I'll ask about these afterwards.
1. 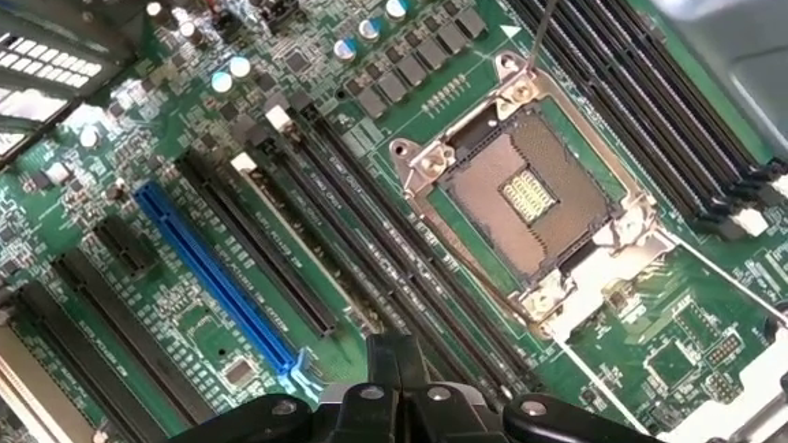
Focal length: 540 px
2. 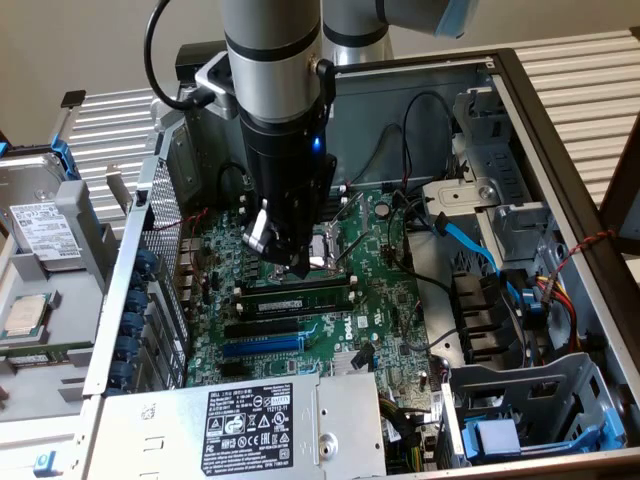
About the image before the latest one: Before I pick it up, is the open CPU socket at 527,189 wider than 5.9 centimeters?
Yes

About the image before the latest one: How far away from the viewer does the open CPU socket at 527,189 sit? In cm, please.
21.9 centimeters

